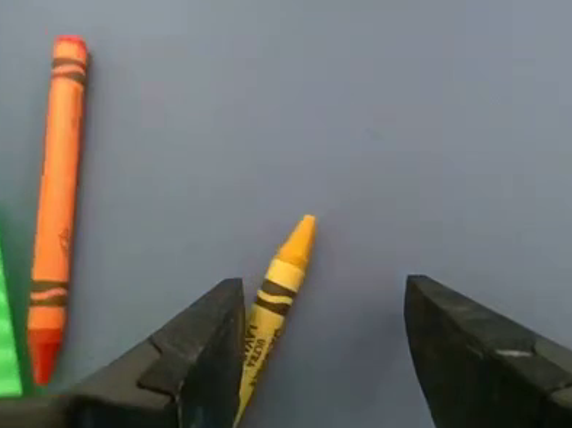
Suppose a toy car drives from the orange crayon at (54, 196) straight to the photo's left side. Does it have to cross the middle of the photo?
no
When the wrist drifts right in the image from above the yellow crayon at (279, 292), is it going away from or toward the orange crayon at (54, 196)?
away from
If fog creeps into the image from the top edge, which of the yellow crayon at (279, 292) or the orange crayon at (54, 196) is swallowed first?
the orange crayon
